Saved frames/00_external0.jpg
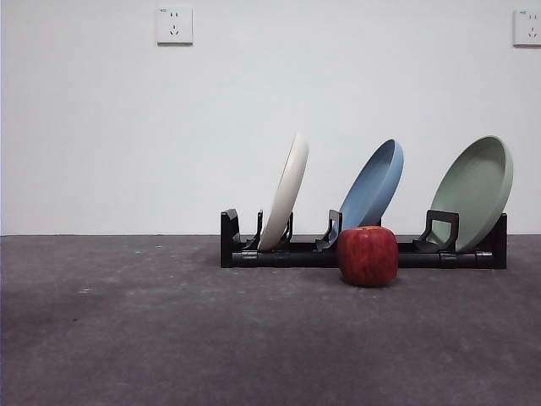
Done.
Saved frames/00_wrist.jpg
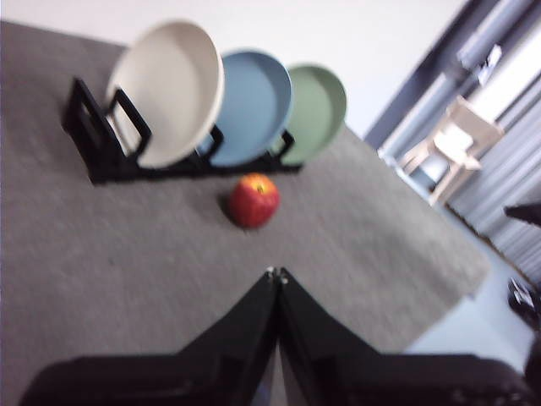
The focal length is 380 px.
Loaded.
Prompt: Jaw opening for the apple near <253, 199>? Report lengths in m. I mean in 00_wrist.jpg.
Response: Roughly 0.065m.

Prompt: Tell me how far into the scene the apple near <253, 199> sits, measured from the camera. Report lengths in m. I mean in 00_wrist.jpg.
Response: Roughly 0.510m.

